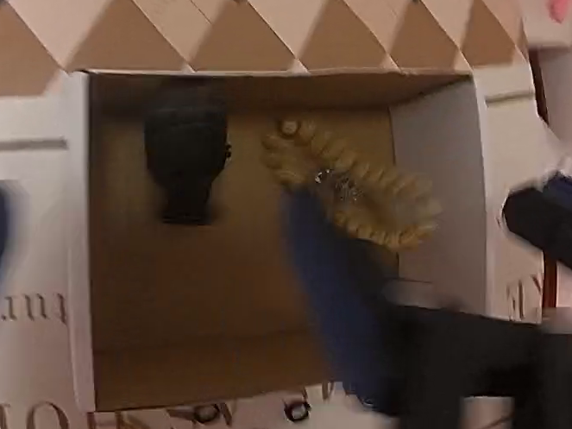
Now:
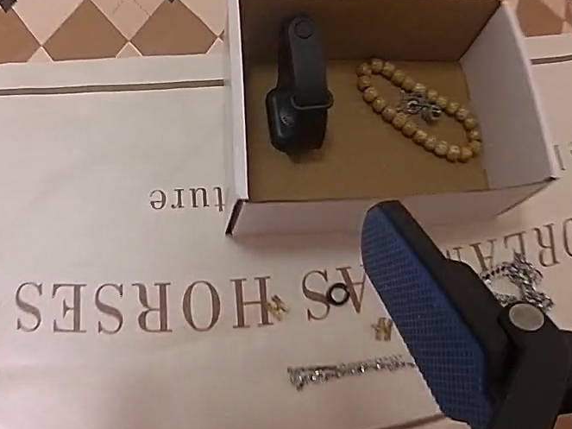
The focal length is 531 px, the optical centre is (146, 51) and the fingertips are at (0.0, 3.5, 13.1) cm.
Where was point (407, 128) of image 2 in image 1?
[316, 208]
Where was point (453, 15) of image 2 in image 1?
[400, 79]
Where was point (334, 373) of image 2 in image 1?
out of view
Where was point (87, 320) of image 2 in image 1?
out of view
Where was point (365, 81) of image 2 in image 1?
[272, 156]
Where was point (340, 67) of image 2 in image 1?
[243, 124]
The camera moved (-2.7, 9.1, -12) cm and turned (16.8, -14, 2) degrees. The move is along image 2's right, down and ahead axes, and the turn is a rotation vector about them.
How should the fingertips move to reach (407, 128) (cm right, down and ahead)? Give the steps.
Match in image 1: (316, 208)
Lens distortion: significant, but it mostly cancels in the depth
With the camera's turn undone = (316, 208) rotated by (-16.8, 14, -2) degrees = (529, 426)
Parallax in y = 426 - 128 = 298 px
Pixels from centre = 426 - 51 = 375 px
Depth = (focal length * move down - pixels from centre * move ahead) / parallax = (531 * 9.1 - 375 * (-12)) / 298 = (4832.1 - (-4500)) / 298 = 9332.1 / 298 = 31.3 cm
Right of the camera: about 17.0 cm
Down from the camera: about 5.0 cm
From the fingertips = (right, down, depth) - fingertips = (17.0, 5.0, 31.3) - (0.0, 3.5, 13.1) = (17.0, 1.5, 18.2) cm
Between the fingers? no
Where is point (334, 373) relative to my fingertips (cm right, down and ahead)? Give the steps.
Match in image 1: out of view, so can't triangulate
Depth by eye: about 23.8 cm
Right of the camera: about 10.3 cm
Down from the camera: about 17.6 cm
From the fingertips = (right, down, depth) - fingertips = (10.3, 17.6, 23.8) - (0.0, 3.5, 13.1) = (10.3, 14.1, 10.7) cm
Between the fingers? no
